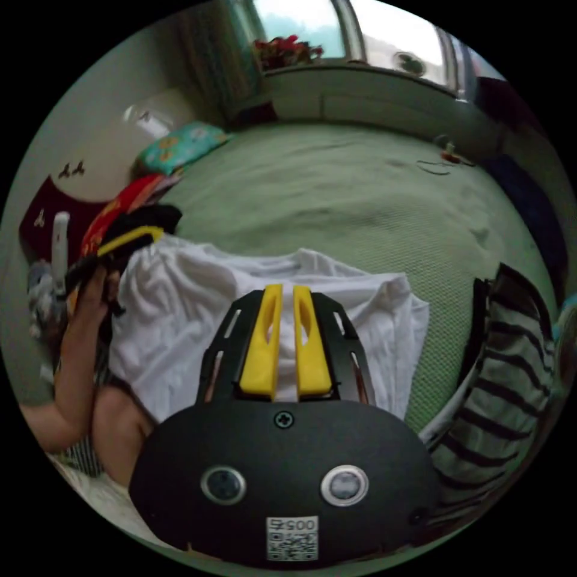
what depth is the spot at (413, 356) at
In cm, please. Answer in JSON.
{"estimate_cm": 17.6}
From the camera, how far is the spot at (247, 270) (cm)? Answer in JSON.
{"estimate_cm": 30.6}
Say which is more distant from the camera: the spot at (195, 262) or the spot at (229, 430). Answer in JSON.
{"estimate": "spot at (195, 262)"}
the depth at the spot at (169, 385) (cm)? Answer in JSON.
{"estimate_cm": 23.4}
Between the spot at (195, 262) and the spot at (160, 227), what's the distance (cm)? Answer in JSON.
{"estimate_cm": 17.8}
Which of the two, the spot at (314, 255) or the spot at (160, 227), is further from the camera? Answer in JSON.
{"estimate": "spot at (160, 227)"}
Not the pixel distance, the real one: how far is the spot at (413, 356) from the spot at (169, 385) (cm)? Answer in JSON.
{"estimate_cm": 39.5}
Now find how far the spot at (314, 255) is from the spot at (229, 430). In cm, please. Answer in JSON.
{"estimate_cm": 27.6}
